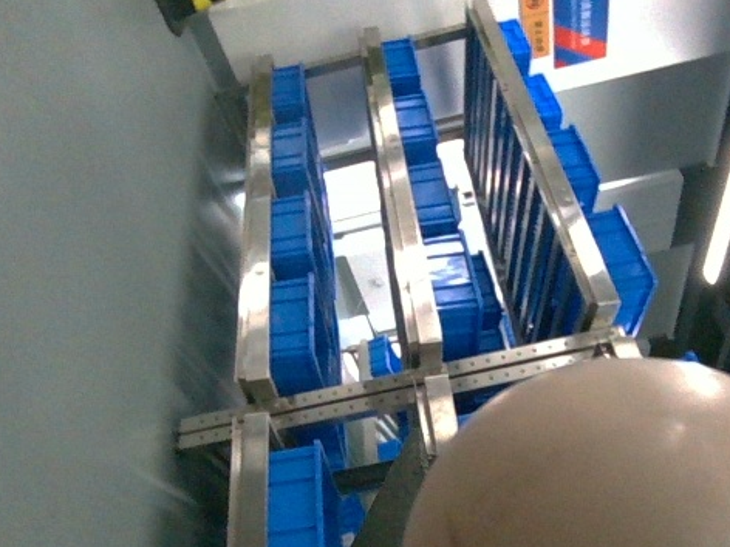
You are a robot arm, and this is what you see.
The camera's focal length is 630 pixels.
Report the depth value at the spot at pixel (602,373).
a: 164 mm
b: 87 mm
b: 87 mm
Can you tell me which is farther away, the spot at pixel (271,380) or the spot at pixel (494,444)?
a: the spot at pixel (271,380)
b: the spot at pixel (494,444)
a: the spot at pixel (271,380)
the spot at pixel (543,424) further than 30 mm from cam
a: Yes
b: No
a: Yes
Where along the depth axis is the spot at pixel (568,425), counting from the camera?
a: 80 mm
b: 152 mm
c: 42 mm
a: 80 mm
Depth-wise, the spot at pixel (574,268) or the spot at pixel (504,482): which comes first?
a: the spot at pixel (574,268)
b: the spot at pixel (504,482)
b: the spot at pixel (504,482)
